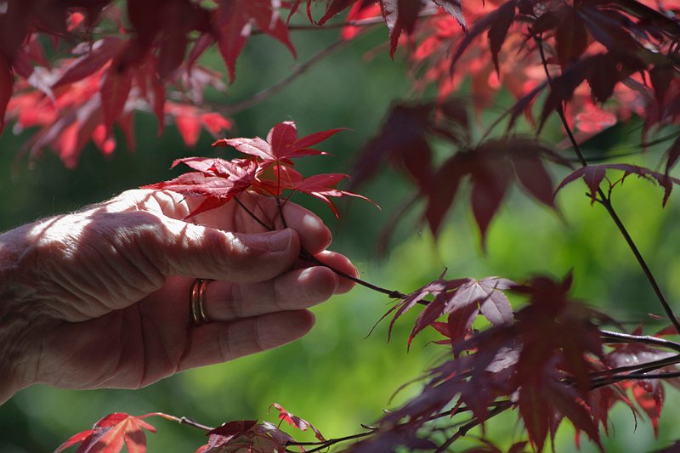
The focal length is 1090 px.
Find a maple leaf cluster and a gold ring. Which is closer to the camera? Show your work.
Maple leaf cluster: at (257, 171), depth ≈ 42.0 cm
Gold ring: at (198, 302), depth ≈ 51.5 cm
Depths: 42.0 < 51.5
Answer: maple leaf cluster
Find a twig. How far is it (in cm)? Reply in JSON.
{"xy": [320, 263], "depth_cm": 45.8}
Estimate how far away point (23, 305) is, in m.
0.459
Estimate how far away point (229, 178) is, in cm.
41.3
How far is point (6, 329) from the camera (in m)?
0.462
